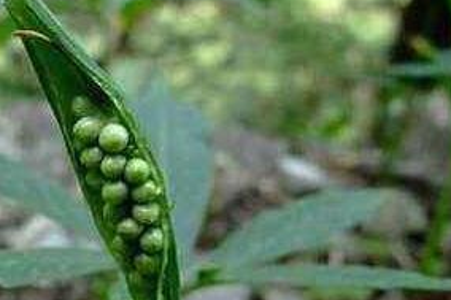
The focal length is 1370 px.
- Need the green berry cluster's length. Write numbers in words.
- three centimetres
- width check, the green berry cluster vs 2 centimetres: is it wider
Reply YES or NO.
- NO
